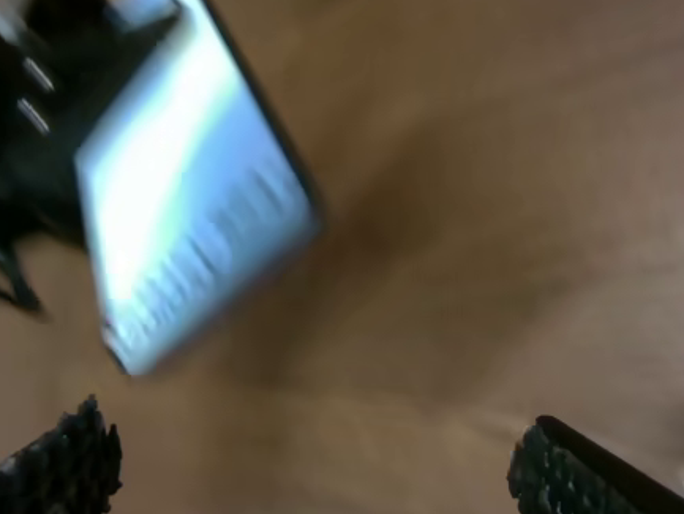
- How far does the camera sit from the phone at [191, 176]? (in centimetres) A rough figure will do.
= 15
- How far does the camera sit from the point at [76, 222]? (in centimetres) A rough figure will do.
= 20
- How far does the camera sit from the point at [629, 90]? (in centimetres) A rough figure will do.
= 30
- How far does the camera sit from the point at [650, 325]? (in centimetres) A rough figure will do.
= 27
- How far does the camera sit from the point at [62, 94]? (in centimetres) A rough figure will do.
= 18
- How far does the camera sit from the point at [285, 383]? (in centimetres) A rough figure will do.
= 44
